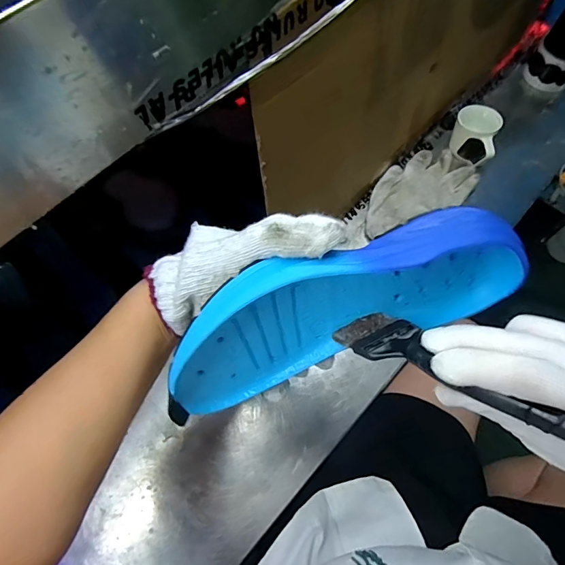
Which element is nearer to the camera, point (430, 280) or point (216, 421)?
point (430, 280)

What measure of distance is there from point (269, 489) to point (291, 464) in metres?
0.038

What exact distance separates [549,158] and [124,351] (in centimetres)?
72.5

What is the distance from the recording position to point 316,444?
1.642 feet

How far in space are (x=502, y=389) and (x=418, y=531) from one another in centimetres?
22.5

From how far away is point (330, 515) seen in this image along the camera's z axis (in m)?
0.381

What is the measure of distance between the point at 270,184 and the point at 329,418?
12.04 inches

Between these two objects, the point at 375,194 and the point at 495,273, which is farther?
the point at 375,194

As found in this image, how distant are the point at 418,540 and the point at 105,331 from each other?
315mm

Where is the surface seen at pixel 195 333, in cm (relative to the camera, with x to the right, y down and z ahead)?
(-5.0, 2.9, 22.5)

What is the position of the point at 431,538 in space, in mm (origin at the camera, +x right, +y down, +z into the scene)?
(130, 224, 346)

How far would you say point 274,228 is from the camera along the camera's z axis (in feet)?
0.736

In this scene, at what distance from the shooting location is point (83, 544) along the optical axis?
0.477 m

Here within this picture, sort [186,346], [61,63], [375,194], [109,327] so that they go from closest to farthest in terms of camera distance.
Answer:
[61,63], [186,346], [109,327], [375,194]

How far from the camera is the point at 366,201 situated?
62.3cm

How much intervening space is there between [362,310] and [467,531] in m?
0.252

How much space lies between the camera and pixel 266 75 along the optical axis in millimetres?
303

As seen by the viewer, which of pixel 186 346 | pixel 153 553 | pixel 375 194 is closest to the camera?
pixel 186 346

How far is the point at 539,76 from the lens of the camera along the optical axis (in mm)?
699

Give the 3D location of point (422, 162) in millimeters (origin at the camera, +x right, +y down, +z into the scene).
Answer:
(226, -194, 638)

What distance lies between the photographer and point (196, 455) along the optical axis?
50.4cm

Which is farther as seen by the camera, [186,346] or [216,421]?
[216,421]

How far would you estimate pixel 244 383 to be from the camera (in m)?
0.275
